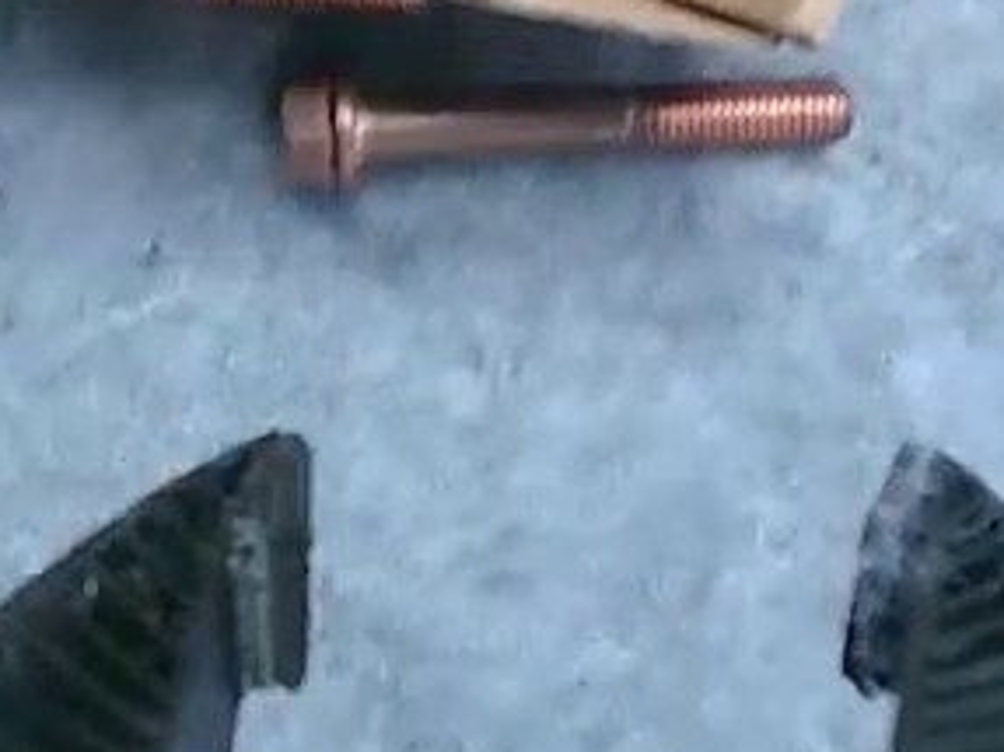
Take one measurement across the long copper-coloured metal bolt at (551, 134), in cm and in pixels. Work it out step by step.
True size: about 7.4 cm
Opposite edges: (285, 136), (848, 132)
Size in the image = sqrt((848 - 285)^2 + (136 - 132)^2) = 563 px
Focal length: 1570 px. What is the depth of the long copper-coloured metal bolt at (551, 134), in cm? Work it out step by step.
Distance = focal length * true size / size in the image = 1570 * 7.4 / 563 = 20.6 cm
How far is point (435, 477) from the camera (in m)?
0.226
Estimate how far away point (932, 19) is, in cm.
21.0
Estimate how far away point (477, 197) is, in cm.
21.7
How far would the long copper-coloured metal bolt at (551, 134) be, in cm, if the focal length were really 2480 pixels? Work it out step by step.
Distance = focal length * true size / size in the image = 2480 * 7.4 / 563 = 32.6 cm
